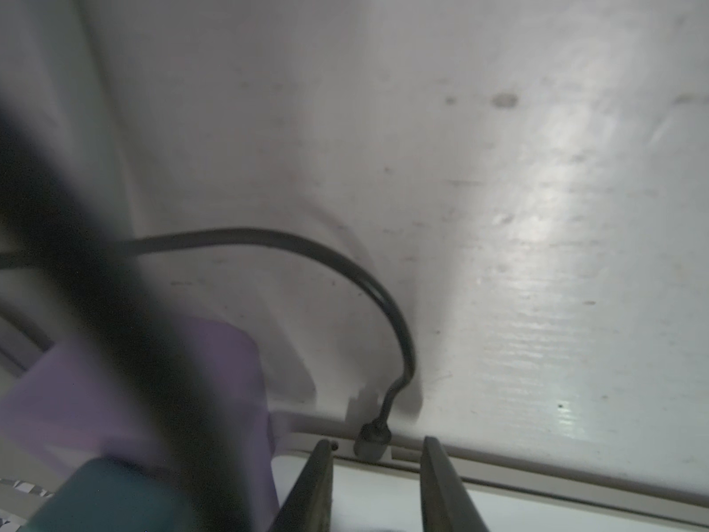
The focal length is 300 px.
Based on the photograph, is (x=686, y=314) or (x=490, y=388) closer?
(x=686, y=314)

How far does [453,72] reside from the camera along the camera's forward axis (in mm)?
44

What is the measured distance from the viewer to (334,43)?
43mm

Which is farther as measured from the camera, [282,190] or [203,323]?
[203,323]

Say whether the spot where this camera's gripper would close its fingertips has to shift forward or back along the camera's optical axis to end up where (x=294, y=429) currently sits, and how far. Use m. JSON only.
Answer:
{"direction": "forward", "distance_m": 0.022}

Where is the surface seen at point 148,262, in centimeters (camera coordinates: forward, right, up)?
(7.1, -5.0, 0.1)

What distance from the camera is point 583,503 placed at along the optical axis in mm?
104

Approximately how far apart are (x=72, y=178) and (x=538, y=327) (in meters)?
0.106

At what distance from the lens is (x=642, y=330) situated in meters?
0.067

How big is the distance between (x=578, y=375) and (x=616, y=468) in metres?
0.057

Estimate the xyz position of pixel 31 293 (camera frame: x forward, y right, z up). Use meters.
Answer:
(0.083, -0.092, -0.007)

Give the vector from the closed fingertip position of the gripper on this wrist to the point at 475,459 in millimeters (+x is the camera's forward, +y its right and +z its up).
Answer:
(18, 46, -15)

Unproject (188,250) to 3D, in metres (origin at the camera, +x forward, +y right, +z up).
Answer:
(0.069, -0.039, 0.003)

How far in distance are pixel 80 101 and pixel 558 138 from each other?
7.9 cm

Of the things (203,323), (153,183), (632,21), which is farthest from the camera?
(203,323)

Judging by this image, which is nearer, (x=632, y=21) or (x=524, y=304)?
(x=632, y=21)

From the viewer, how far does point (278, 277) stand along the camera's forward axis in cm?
7.2

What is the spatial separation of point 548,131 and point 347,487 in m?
0.125

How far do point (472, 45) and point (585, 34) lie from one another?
0.014m

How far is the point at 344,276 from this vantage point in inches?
2.59

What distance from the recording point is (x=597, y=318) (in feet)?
0.217

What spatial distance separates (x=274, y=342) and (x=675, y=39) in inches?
3.66

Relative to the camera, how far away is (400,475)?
104 mm

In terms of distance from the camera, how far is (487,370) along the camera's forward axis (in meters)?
0.082

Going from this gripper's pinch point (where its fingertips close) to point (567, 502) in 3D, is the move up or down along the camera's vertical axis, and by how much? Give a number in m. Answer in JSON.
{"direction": "down", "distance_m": 0.024}

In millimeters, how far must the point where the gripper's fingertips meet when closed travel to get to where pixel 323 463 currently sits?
17

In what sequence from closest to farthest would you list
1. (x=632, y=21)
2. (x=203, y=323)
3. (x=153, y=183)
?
(x=632, y=21)
(x=153, y=183)
(x=203, y=323)
